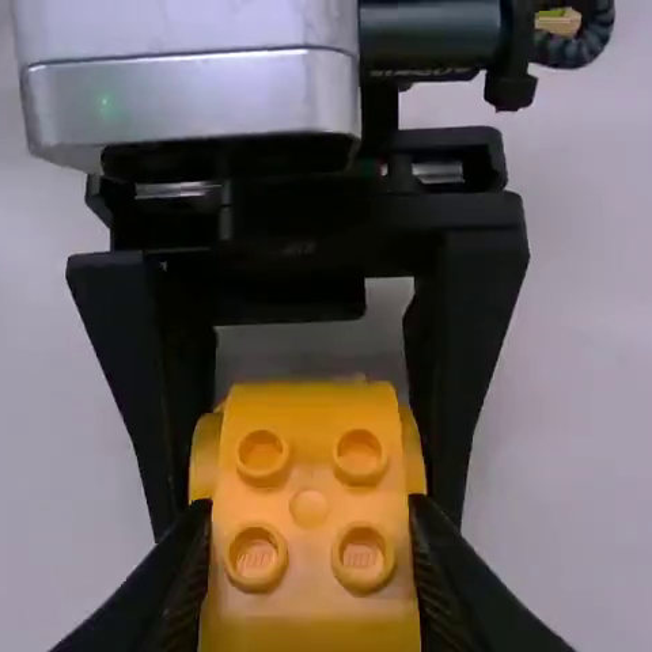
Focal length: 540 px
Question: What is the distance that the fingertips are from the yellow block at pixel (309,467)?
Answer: Approx. 12 mm

